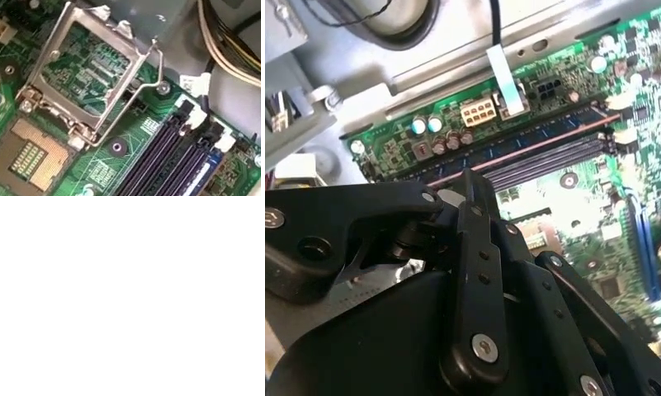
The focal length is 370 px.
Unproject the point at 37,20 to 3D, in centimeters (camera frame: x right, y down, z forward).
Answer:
(-5.1, -4.2, 21.3)

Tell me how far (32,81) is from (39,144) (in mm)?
36

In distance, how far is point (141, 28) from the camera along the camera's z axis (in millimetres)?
175

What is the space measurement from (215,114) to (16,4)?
0.13m

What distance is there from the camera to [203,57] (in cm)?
22.3

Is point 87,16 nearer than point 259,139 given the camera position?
Yes

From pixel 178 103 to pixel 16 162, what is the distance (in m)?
0.10

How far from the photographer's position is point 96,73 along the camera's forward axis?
0.21 m

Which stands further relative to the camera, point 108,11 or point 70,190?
point 70,190

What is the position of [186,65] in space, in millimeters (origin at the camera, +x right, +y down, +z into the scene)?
(33, -19, 222)

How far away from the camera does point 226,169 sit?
0.696 ft

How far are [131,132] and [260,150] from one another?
0.08 meters

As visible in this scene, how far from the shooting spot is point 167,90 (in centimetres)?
21.1

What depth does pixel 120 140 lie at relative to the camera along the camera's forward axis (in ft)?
0.69

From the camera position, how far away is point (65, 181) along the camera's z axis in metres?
0.21

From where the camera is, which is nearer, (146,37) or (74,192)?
(146,37)

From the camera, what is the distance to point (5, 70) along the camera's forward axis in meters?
0.21

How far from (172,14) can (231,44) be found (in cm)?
8.5

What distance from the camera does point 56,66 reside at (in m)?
0.21

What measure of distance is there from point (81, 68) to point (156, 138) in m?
0.06

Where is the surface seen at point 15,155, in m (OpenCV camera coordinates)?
(-0.066, 0.033, 0.210)
